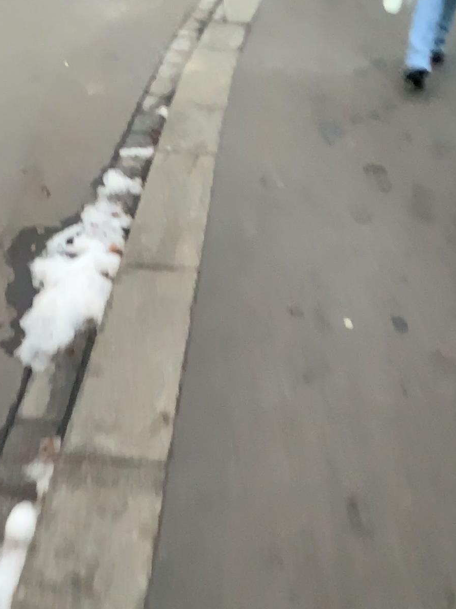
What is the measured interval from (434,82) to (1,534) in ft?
10.4

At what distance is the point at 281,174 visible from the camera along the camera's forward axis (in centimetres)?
299

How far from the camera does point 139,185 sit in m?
2.98

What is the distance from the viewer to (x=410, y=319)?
226cm

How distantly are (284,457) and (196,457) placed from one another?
19 cm

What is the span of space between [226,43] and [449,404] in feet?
10.00

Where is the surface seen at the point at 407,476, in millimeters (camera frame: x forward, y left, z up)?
(1768, -390, -374)

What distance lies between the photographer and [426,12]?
12.2ft

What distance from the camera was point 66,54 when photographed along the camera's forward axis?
13.7 feet

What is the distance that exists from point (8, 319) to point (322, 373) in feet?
2.97

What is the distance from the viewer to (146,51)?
4334 mm

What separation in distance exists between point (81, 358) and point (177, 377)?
0.33 m

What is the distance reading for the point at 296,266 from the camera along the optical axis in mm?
2450

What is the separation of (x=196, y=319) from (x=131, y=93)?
1.96 meters

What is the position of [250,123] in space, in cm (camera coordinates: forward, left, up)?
(340, -9, 76)

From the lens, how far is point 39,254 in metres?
2.58

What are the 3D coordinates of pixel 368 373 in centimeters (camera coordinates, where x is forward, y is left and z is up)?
(205, -36, -17)

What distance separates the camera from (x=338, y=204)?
280 cm
